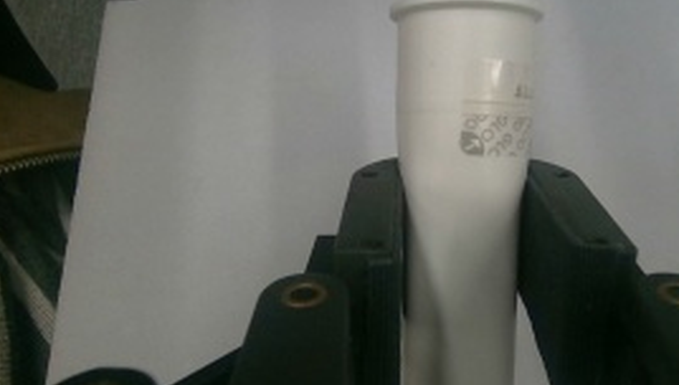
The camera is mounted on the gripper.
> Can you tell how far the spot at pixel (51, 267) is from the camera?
221 millimeters
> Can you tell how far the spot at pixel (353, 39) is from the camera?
172 millimeters
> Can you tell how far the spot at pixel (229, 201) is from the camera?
158 millimeters
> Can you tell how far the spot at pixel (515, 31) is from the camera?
84 millimeters
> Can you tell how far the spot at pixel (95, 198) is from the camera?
161 millimeters
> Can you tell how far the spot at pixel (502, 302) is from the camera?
89 millimeters
